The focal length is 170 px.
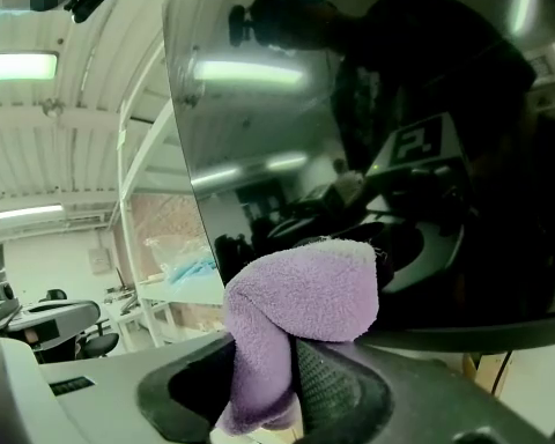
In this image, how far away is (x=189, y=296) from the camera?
0.985 feet

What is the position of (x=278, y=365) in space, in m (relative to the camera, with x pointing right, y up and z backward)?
(0.002, -0.083, -0.082)

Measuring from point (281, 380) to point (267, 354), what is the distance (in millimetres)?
23

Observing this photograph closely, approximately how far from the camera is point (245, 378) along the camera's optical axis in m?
0.078

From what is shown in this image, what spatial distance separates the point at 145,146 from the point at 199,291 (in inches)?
20.39

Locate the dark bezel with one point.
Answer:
[468,338]

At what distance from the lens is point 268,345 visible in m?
0.083

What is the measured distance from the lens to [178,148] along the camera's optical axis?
53.9 centimetres

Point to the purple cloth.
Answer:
(296, 308)

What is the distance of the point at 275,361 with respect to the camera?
0.271ft

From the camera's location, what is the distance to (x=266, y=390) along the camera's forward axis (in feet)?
0.254

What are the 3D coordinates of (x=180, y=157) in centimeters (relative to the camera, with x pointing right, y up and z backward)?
(-35.9, 25.0, -59.6)

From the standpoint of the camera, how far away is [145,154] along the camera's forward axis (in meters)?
0.477

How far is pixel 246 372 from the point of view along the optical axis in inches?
3.10

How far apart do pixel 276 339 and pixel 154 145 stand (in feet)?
2.034
